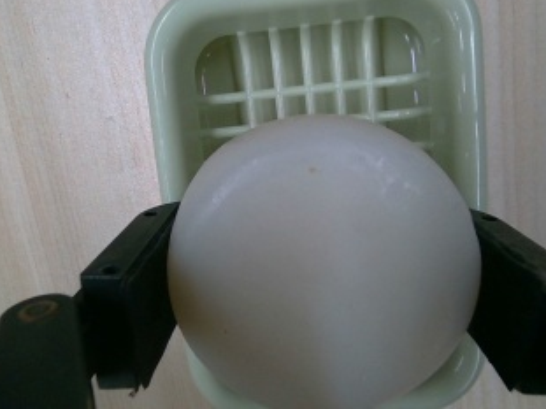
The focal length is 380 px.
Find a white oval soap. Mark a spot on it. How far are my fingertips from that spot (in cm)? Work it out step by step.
Where the fingertips would meet: pixel (304, 227), depth ≈ 11.2 cm
White oval soap: pixel (323, 269), depth ≈ 7.0 cm
Forward = object depth − fingertip depth = 7.0 − 11.2 = -4.2 cm
Right of the fingertips ≈ 0.0 cm
Down from the fingertips ≈ 0.5 cm
Straight-line distance = √(forward² + right² + down²) = √((-4.2)² + 0.0² + 0.5²) = 4.2 cm
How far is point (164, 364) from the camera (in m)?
0.15
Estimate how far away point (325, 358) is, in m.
0.07
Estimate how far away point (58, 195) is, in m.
0.14
